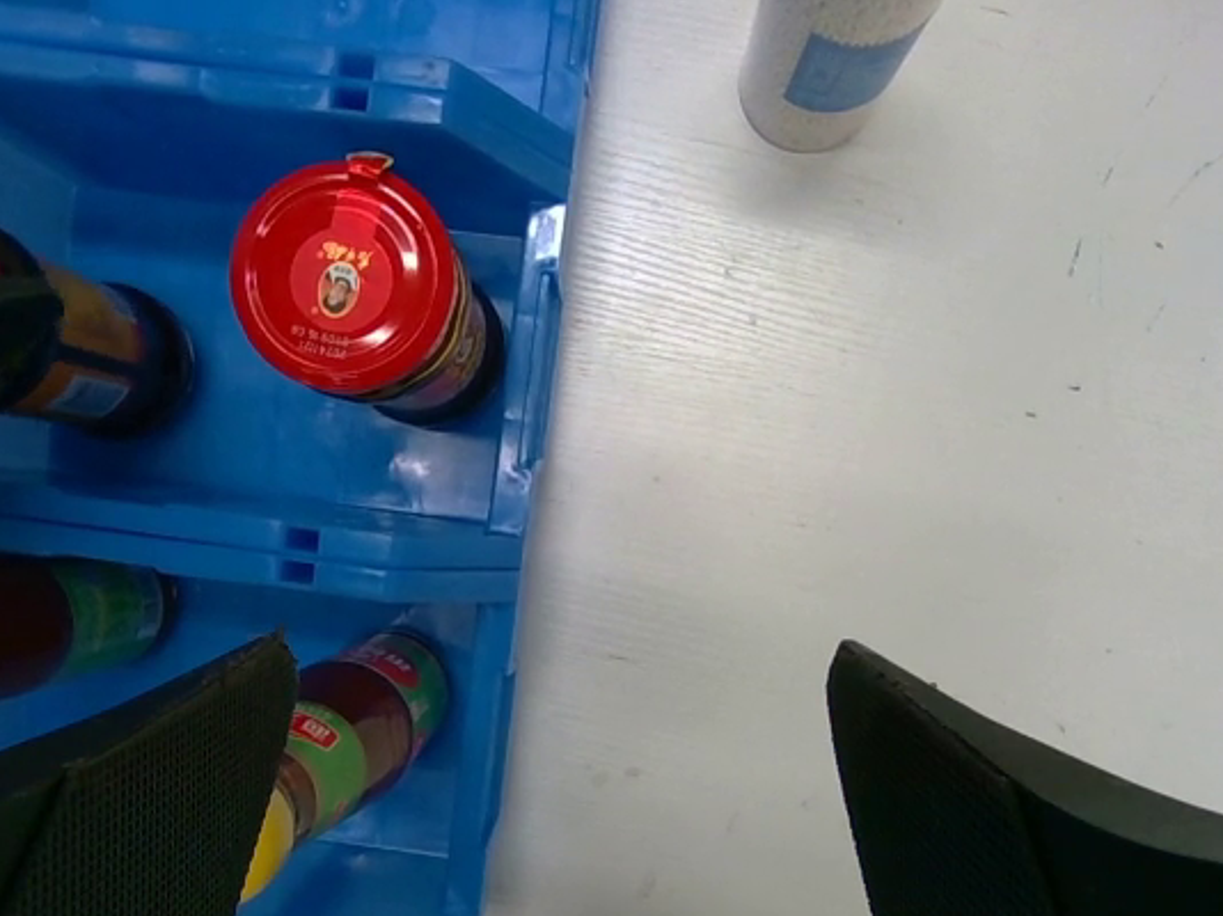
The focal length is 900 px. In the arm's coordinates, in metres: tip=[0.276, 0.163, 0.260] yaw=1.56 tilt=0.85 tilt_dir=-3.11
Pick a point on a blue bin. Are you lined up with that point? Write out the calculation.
Blue bin: pixel (115, 127)
Spot straight below the gripper: (606, 575)
Gap right in the picture ~ -0.177 m
Gap up in the picture ~ 0.164 m
Picture right, in the arm's axes = (cos(yaw), sin(yaw)) = (cos(1.56), sin(1.56)) = (0.011, 1.000)
Picture up, in the arm's axes = (-sin(yaw), cos(yaw)) = (-1.000, 0.011)
Move = gap right * picture right + gap up * picture up = -0.177 * (0.011, 1.000) + 0.164 * (-1.000, 0.011) = (-0.166, -0.175) m
Target = tip + move = (0.276, 0.163) + (-0.166, -0.175) = (0.110, -0.012) m
Length of the move = sqrt((-0.166)**2 + (-0.175)**2) = 0.241 m
Lined up (within 0.02 m)? 0.241 >= 0.02, so no
